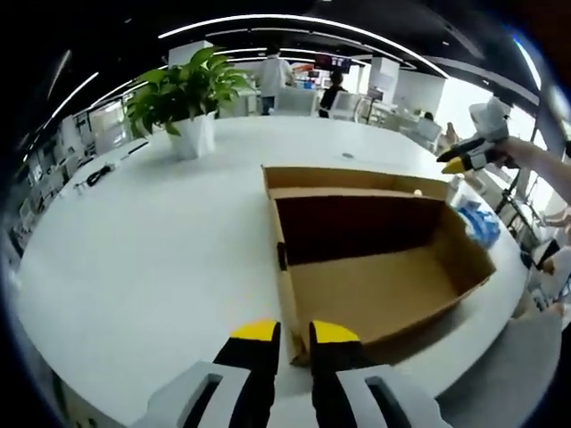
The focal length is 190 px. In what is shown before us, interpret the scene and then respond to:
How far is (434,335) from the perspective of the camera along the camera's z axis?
18.0cm

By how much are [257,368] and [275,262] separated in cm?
19.1

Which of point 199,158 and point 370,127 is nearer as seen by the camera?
point 199,158

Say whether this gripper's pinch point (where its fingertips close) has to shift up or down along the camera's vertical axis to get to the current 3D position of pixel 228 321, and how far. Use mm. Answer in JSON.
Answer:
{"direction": "down", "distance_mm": 47}

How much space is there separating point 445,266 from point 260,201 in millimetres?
359

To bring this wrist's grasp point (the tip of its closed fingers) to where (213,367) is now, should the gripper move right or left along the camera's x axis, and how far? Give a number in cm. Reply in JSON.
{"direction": "left", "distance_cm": 3.0}

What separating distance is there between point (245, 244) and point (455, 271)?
0.35 m

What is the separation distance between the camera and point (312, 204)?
0.696 ft

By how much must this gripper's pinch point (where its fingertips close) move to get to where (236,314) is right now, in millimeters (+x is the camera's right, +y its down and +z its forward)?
(-65, 40, 72)

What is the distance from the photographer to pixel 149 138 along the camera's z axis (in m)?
0.69

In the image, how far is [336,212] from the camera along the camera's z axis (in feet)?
0.74

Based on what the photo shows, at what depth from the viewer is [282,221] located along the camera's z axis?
219mm

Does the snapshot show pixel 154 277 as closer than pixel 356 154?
Yes

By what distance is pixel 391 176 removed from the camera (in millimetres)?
382

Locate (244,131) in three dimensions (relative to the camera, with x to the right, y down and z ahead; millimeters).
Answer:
(-205, -413, 651)

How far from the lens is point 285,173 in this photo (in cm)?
33.7

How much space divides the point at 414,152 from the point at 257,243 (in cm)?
88.0

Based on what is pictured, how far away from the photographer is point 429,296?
0.22 m

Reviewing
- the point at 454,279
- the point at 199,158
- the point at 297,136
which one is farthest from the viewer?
the point at 297,136

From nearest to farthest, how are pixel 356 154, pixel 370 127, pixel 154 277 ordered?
1. pixel 154 277
2. pixel 356 154
3. pixel 370 127

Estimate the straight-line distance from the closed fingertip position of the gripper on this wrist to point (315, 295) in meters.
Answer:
0.10

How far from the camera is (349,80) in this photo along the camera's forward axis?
166.10 inches

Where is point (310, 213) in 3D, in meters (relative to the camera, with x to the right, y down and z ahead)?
(0.017, -0.025, 0.220)

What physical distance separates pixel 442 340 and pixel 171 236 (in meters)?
0.44

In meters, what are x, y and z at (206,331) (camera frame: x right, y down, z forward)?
(-0.100, 0.108, 0.176)

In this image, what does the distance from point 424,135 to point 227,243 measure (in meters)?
3.26

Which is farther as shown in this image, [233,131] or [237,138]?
[233,131]
